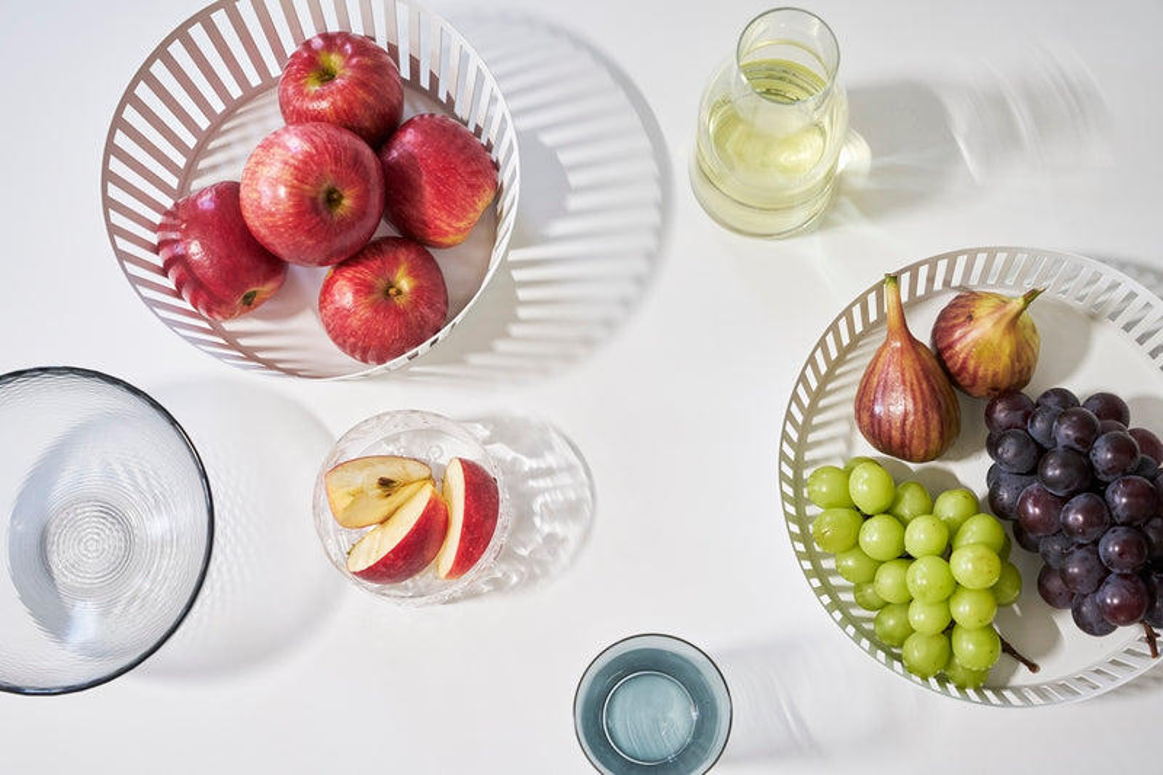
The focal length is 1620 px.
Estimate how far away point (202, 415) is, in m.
0.928
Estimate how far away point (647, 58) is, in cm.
94.9
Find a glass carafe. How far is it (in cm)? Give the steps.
Location: (772, 127)
Endpoints: (749, 234), (798, 10)
Span in pixels = √((798 - 749)² + (234 - 10)²) = 229 px
Actual span ≈ 12.7 cm
Distance from the camera = focal length · actual span / span in pixels = 1620 · 12.7 / 229 = 89.8 cm
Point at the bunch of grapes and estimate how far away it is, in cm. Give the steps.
Location: (918, 564)
Endpoints: (830, 466), (996, 660)
Span in pixels = √((996 - 830)² + (660 - 466)²) = 255 px
Actual span ≈ 13.7 cm
Distance from the camera = focal length · actual span / span in pixels = 1620 · 13.7 / 255 = 87.0 cm
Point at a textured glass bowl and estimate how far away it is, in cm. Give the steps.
Location: (436, 455)
Endpoints: (404, 410), (416, 604)
Span in pixels = √((416 - 404)² + (604 - 410)²) = 194 px
Actual span ≈ 10.9 cm
Distance from the camera = focal length · actual span / span in pixels = 1620 · 10.9 / 194 = 91.0 cm
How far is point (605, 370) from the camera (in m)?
0.928
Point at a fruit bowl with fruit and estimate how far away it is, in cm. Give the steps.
Location: (412, 508)
Endpoints: (342, 436), (486, 582)
Span in pixels = √((486 - 342)² + (582 - 436)²) = 205 px
Actual span ≈ 11.3 cm
Distance from the camera = focal length · actual span / span in pixels = 1620 · 11.3 / 205 = 89.3 cm
